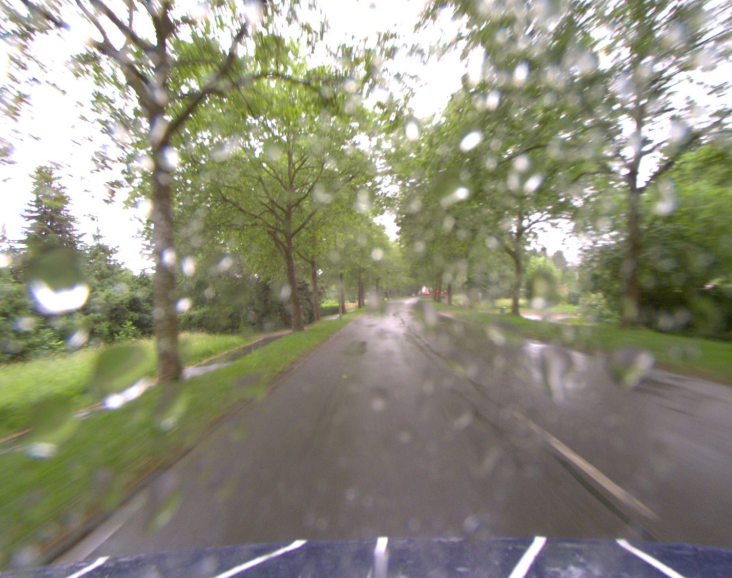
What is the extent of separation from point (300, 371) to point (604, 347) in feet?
25.2

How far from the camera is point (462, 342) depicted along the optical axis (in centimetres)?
1665

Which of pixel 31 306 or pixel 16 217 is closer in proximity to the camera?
pixel 31 306

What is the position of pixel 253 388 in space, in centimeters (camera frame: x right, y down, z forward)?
(-207, 189, 877)

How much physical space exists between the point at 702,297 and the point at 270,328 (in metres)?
36.6

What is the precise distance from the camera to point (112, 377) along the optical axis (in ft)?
60.1

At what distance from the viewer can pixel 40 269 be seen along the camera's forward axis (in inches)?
1478

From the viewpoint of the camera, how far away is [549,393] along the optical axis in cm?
753

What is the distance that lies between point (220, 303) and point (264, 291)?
499 cm

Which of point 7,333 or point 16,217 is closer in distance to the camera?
point 7,333

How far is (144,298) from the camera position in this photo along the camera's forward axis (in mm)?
36682

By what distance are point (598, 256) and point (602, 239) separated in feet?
6.59

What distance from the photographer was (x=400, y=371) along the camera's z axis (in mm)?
10610

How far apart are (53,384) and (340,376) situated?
11640 mm

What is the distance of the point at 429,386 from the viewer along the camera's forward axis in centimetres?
854

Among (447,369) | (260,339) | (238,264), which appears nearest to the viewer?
(447,369)

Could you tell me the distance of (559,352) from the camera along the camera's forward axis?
13.9m

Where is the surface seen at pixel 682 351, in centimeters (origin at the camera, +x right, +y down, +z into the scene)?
(694, 139, 987)

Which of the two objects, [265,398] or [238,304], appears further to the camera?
[238,304]

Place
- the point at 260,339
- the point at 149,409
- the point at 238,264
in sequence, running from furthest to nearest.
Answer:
the point at 238,264, the point at 260,339, the point at 149,409

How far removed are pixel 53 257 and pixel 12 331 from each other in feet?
54.0

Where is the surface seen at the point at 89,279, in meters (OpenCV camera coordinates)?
(-19.05, -0.56, 33.17)

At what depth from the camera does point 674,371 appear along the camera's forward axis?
851 cm
